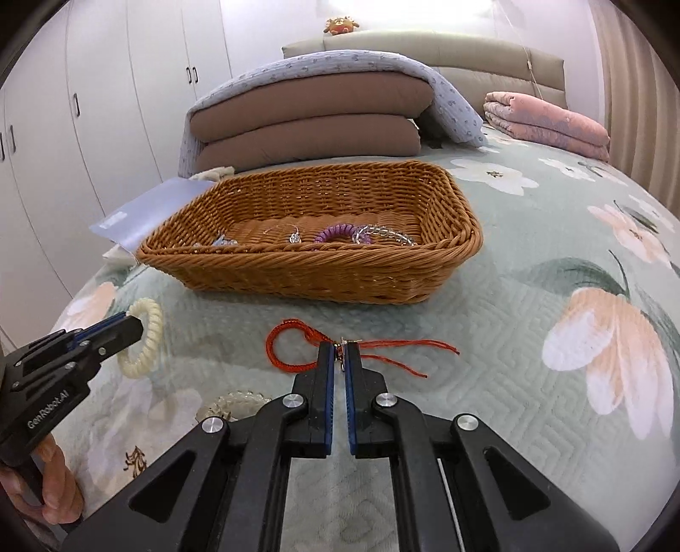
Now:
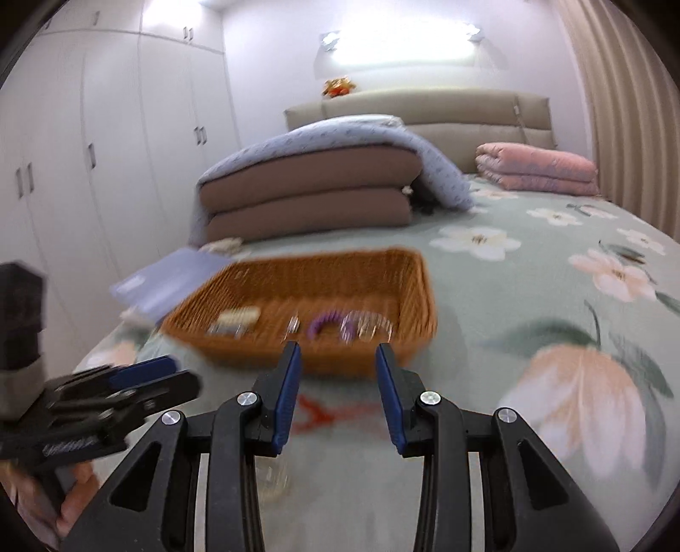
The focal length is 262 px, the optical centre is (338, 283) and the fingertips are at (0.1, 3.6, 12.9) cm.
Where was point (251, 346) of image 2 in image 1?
[243, 260]
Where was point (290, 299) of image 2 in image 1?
[289, 218]
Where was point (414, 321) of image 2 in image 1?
[447, 234]
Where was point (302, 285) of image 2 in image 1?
[304, 201]
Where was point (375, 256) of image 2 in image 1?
[391, 166]
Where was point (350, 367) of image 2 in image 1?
[369, 285]
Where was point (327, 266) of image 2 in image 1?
[334, 179]
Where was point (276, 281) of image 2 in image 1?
[273, 197]
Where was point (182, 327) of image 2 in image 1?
[162, 249]
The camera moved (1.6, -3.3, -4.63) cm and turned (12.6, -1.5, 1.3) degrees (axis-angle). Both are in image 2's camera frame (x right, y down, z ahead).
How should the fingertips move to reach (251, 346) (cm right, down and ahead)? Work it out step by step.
In image 1: (243, 260)
Lens distortion: too large to triangulate
Depth by eye: about 20.1 cm
Right of the camera: about -7.1 cm
Down from the camera: about 5.1 cm
Offset = (right, down, depth) - fingertips = (-7.1, 5.1, 20.1) - (0.1, 3.6, 12.9) = (-7.2, 1.5, 7.2) cm
Would closing now pinch that exact spot? no
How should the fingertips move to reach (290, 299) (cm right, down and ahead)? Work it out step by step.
In image 1: (289, 218)
Lens distortion: too large to triangulate
Depth by eye: about 36.1 cm
Right of the camera: about -6.8 cm
Down from the camera: about 2.3 cm
Offset = (right, down, depth) - fingertips = (-6.8, 2.3, 36.1) - (0.1, 3.6, 12.9) = (-6.9, -1.3, 23.2) cm
Would closing now pinch that exact spot? no
